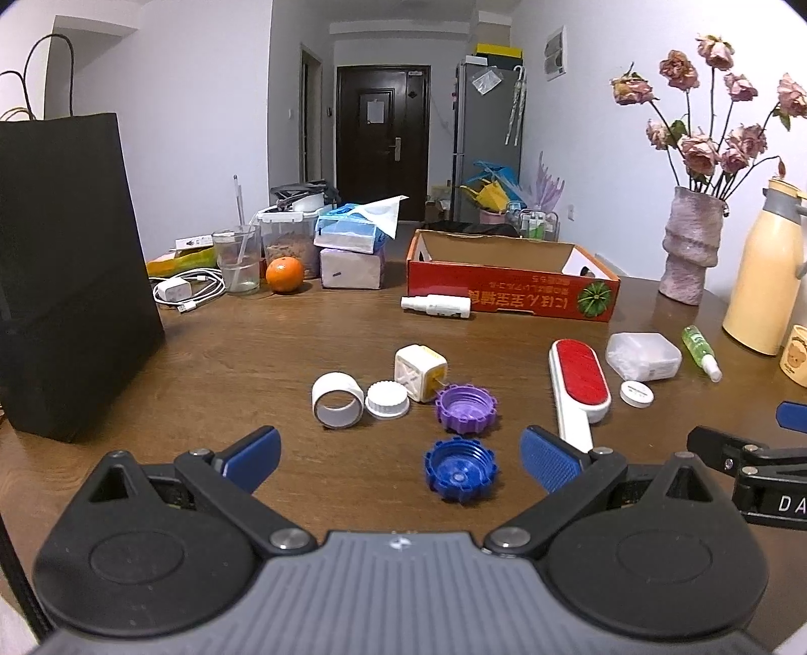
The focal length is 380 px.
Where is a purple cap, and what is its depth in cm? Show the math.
Location: (466, 408)
Edge pixels: (436, 409), (497, 409)
Size in the image = 497 - 436 = 61 px
Actual size ≈ 5.4 cm
Depth = focal length × actual size / size in the image = 380 × 5.4 / 61 = 33.6 cm
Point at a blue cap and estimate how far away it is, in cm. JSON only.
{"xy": [459, 469], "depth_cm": 27.4}
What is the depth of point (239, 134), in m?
2.359
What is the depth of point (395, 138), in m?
4.310
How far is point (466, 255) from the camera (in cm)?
73.5
